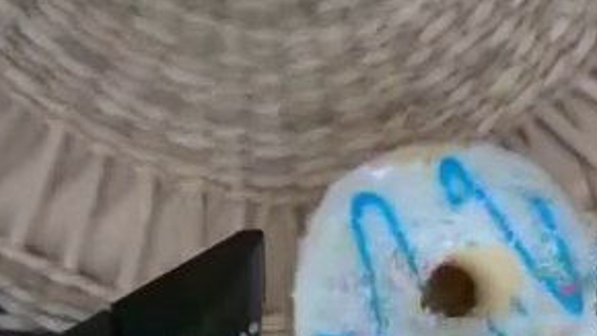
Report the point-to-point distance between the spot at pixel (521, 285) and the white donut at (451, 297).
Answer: 0.7 in
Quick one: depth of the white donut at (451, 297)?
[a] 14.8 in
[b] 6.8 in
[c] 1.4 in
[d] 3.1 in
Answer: b
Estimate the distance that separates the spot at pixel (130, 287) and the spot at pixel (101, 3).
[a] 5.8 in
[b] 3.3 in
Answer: b
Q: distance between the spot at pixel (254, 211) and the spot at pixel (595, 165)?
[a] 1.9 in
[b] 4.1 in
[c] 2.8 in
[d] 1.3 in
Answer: b
